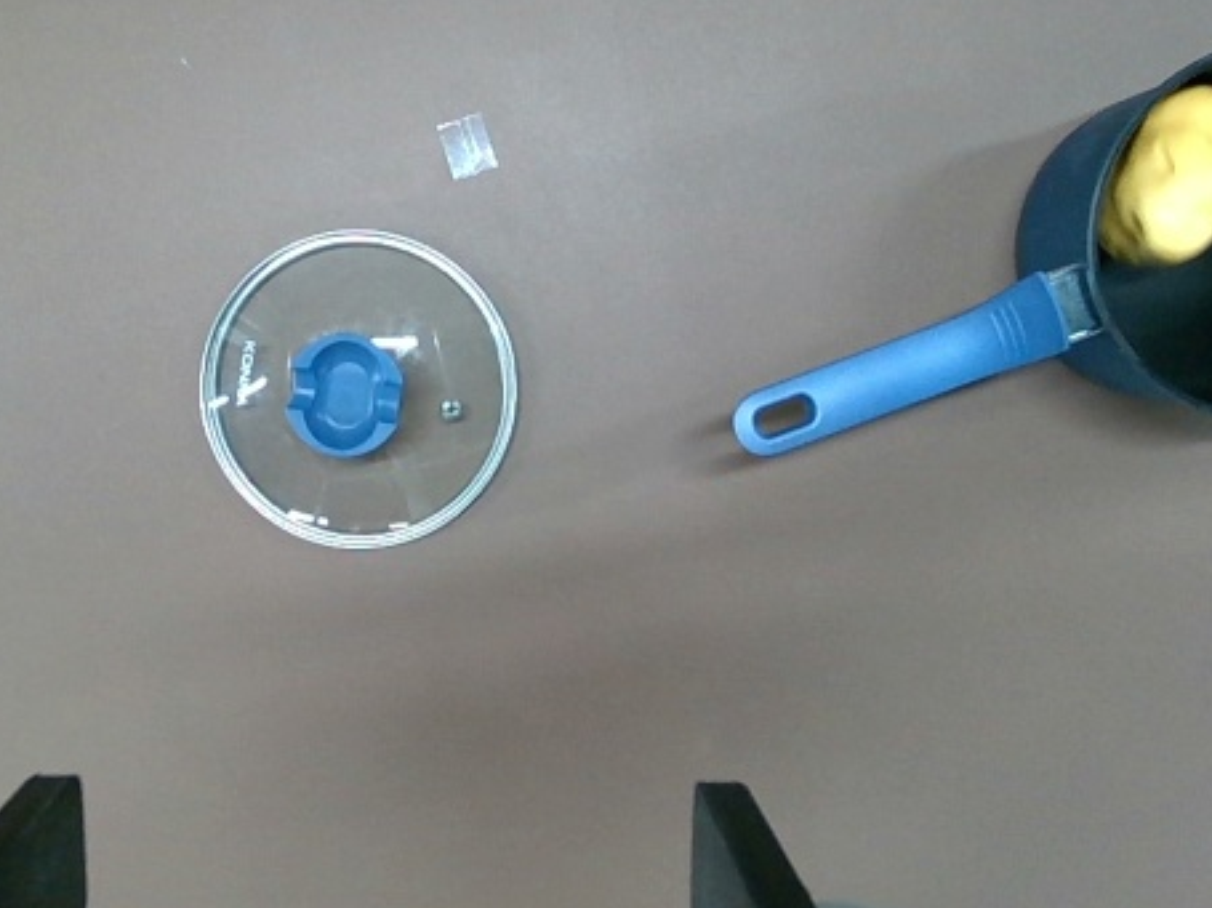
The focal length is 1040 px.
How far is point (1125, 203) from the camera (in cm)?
47.7
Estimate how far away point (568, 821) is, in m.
0.565
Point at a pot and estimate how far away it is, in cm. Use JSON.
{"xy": [1197, 331], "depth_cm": 52.4}
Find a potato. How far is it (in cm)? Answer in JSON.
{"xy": [1170, 177], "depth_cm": 46.4}
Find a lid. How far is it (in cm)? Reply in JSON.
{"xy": [451, 331], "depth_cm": 55.3}
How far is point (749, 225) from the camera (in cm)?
54.1
